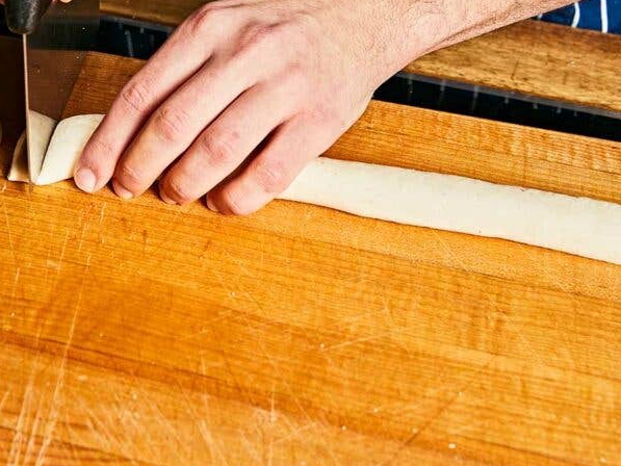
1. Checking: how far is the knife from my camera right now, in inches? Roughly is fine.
29 inches
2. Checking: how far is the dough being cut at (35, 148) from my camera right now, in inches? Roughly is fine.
30 inches
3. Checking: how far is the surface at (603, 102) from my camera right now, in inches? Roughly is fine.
33 inches
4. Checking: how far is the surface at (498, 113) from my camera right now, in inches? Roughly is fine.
33 inches
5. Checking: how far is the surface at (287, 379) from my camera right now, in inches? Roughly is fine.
27 inches
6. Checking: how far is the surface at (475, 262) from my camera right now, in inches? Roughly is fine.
29 inches
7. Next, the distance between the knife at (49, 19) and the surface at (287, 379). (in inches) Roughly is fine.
8 inches
